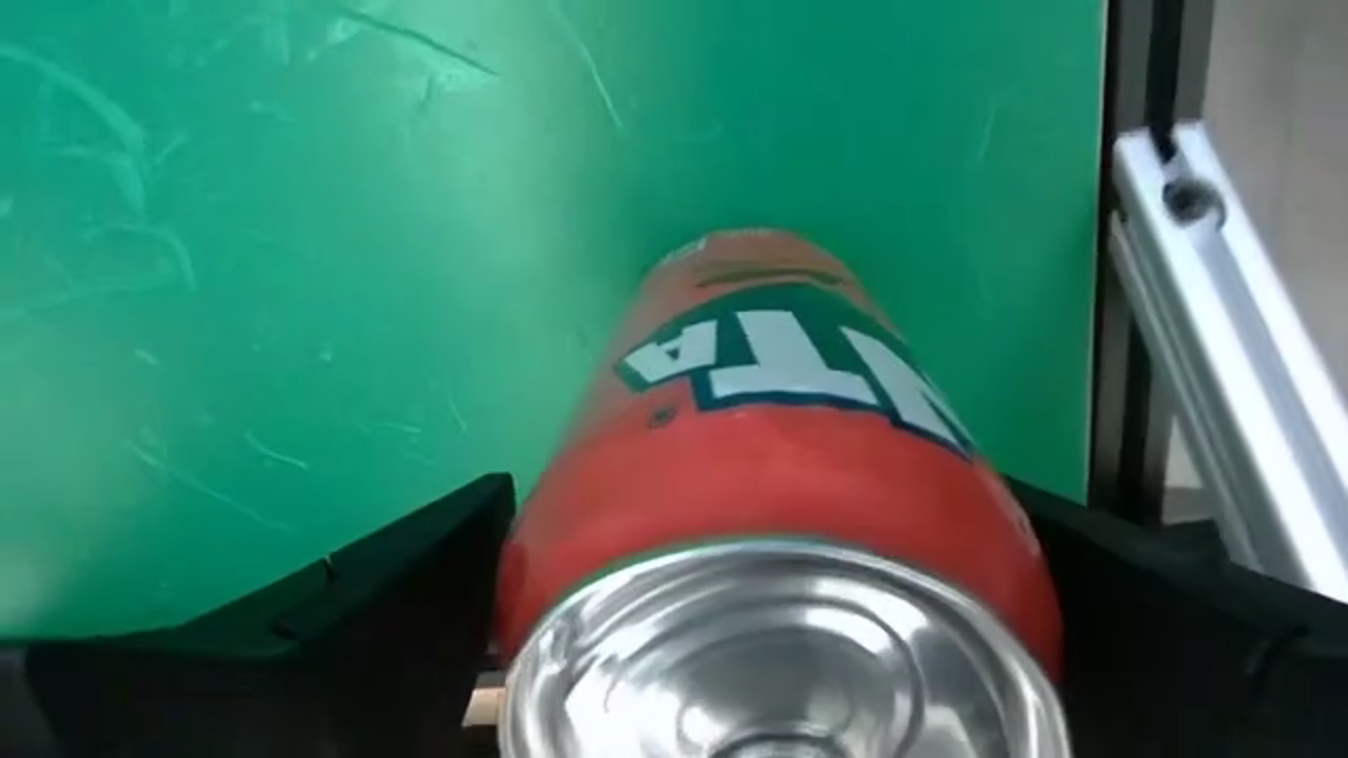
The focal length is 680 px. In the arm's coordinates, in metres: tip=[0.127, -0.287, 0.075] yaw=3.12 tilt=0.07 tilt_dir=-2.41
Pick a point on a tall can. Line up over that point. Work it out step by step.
Tall can: at (774, 588)
Spot straight below the gripper: (743, 503)
Offset right in the picture ~ -0.003 m
Offset up in the picture ~ 0.014 m, ignoring height (the point only appears below the landing spot because of the viewpoint)
Picture right, in the arm's axes = (cos(yaw), sin(yaw)) = (cos(3.12), sin(3.12)) = (-1.000, 0.022)
Picture up, in the arm's axes = (-sin(yaw), cos(yaw)) = (-0.022, -1.000)
Move = offset right * picture right + offset up * picture up = -0.003 * (-1.000, 0.022) + 0.014 * (-0.022, -1.000) = (0.003, -0.014) m
New position = tip + move = (0.127, -0.287) + (0.003, -0.014) = (0.130, -0.301) m
Distance to move = sqrt(0.003**2 + (-0.014)**2) = 0.014 m
Lined up already (within 0.02 m)? 0.014 < 0.02, so yes
